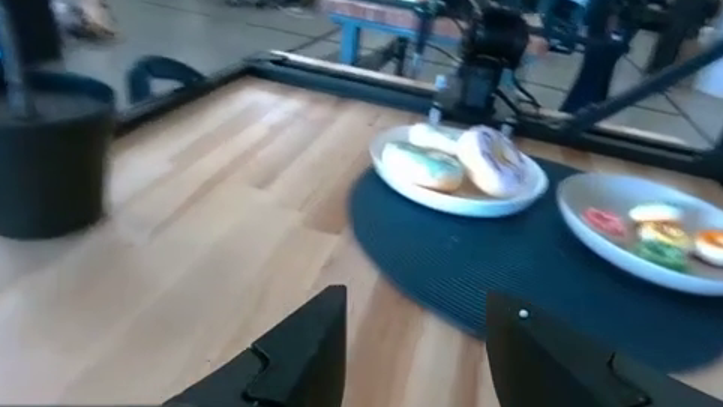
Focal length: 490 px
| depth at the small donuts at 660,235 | 45.9cm |
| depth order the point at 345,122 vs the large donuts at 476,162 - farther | The point at 345,122 |
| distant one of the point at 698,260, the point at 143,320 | The point at 698,260 |
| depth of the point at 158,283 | 34.7cm |
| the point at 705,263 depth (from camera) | 45.2cm |
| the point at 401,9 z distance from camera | 165.8cm |
